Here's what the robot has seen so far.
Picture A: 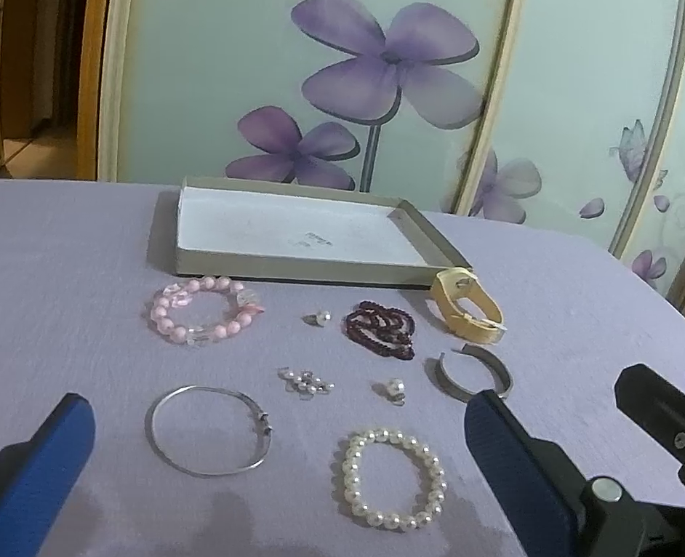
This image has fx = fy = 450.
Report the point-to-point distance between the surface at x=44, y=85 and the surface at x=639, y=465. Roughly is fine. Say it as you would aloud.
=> Three hundred eighty-two centimetres.
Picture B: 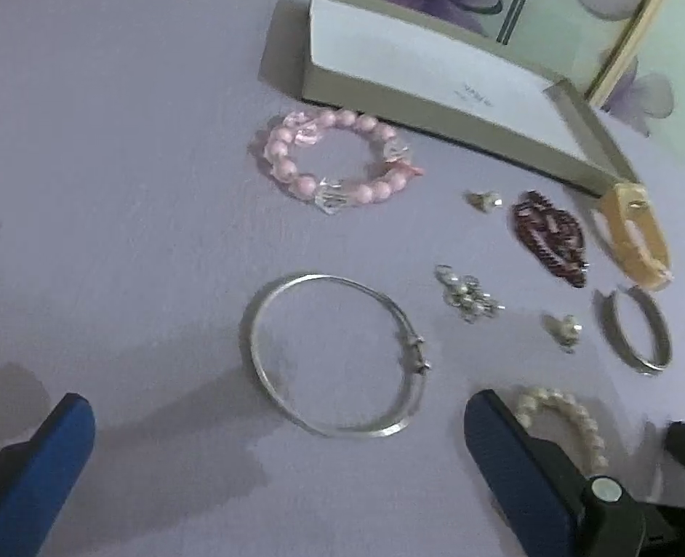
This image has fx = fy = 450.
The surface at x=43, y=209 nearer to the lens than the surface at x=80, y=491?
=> No.
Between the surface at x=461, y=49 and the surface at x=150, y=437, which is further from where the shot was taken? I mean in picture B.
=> The surface at x=461, y=49.
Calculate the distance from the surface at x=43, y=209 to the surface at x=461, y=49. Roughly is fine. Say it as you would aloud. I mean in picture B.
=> Forty centimetres.
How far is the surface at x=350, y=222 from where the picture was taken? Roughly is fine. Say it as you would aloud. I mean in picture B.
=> Twenty-one centimetres.
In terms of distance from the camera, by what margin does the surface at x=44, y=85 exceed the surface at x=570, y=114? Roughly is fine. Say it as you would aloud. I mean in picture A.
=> One hundred fifty-seven centimetres.
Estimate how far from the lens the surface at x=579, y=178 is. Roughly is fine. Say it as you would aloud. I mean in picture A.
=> One hundred twenty-one centimetres.
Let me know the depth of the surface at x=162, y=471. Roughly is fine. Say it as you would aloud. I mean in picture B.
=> Twelve centimetres.
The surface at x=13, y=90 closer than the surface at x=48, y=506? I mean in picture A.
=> No.
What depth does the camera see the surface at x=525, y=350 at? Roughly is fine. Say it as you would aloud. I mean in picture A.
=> Forty centimetres.
